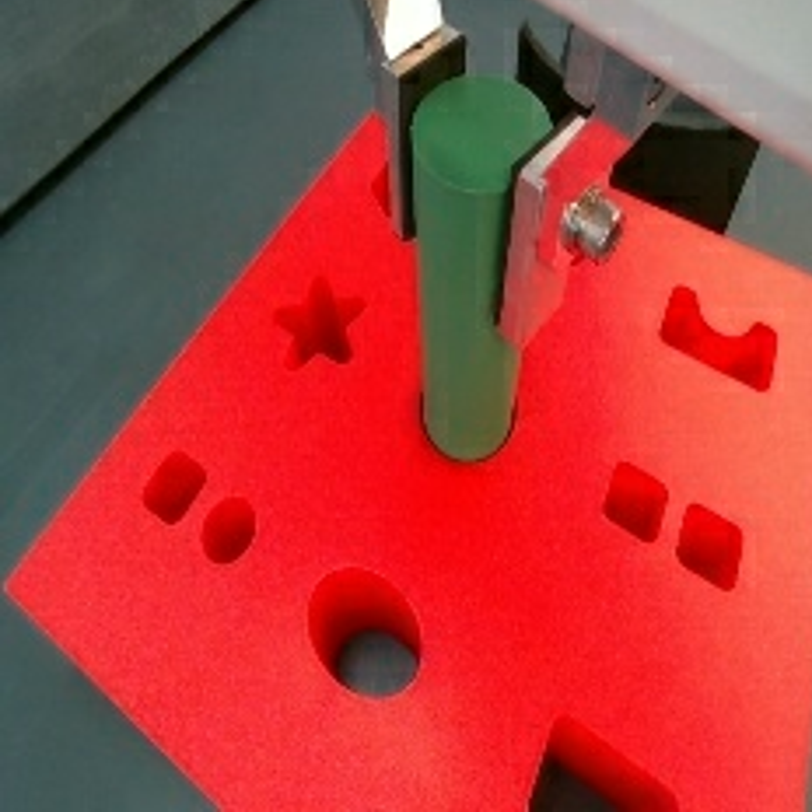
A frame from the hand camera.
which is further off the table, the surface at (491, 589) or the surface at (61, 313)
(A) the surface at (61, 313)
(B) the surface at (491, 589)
B

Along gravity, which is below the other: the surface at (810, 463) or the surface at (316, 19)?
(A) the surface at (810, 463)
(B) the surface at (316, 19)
B

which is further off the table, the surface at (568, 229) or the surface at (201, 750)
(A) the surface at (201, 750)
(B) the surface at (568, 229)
B

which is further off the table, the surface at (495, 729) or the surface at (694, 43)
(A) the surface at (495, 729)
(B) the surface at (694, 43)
B

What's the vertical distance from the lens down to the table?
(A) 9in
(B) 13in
A

